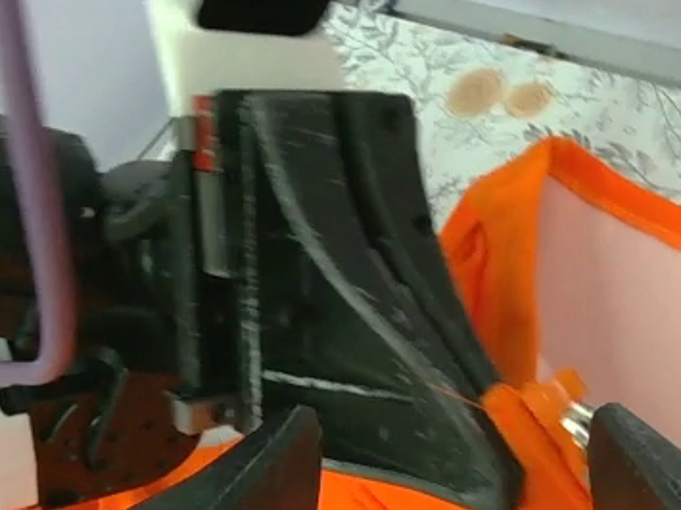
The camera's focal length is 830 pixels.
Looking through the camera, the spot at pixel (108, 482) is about 13.1 inches away.
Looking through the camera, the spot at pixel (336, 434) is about 8.9 inches away.
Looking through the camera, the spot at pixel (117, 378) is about 12.2 inches away.
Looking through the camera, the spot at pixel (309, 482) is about 5.5 inches away.
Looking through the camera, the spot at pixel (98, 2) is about 27.9 inches away.
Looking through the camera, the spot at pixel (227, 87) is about 9.5 inches away.
